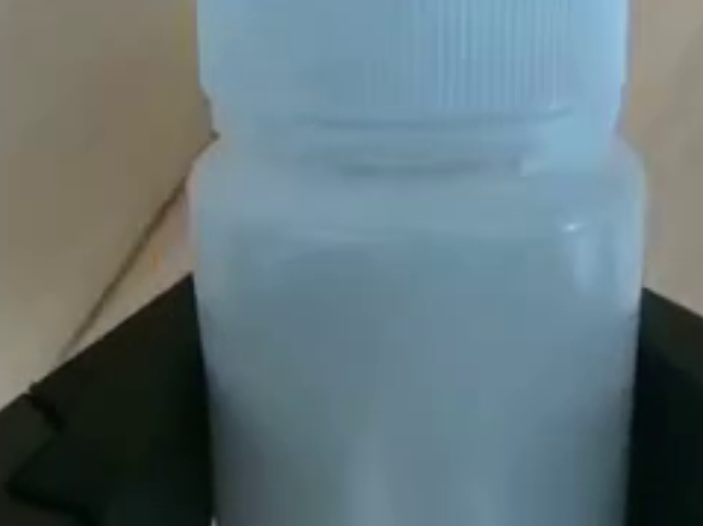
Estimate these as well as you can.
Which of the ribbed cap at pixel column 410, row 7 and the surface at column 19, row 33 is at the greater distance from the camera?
Probably the surface at column 19, row 33.
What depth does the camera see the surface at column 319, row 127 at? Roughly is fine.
About 7 cm from the camera.
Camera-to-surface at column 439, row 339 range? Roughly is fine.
I'd say 8 cm.
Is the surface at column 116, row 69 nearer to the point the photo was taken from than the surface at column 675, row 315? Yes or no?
No
